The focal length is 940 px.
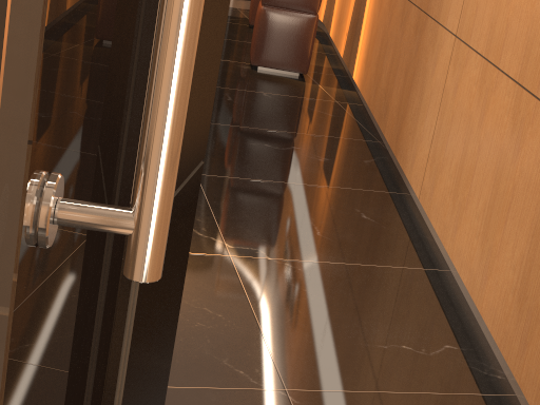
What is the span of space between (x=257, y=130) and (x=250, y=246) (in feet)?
6.20

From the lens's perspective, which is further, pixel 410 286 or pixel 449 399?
pixel 410 286

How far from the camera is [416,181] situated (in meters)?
4.71

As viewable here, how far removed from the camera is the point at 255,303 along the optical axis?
3443 mm

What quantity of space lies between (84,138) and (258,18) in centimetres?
675

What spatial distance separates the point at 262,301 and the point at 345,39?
5.01 metres

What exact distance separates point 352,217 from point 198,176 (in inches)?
109

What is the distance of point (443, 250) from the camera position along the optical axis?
423 cm

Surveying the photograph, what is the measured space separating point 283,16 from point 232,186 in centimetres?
302

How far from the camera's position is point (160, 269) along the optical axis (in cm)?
61

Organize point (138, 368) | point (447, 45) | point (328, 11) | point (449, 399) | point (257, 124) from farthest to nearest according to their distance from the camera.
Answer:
point (328, 11) → point (257, 124) → point (447, 45) → point (449, 399) → point (138, 368)

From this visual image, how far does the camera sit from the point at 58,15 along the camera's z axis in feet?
1.72

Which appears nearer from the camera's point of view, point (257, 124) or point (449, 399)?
point (449, 399)

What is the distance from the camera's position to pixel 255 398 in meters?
2.84

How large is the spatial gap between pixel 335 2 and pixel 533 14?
604 centimetres

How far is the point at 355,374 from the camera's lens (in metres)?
3.07

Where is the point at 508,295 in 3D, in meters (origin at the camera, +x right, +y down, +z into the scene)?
(0.81, 0.32, 3.15)

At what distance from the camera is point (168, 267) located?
1.70 m

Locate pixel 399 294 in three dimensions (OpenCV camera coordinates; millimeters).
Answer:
(515, 367, 3732)

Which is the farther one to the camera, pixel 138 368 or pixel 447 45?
pixel 447 45

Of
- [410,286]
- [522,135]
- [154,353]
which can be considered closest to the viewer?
[154,353]

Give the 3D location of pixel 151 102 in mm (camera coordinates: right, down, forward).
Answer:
(-71, -60, 565)

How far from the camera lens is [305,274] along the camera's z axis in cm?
376
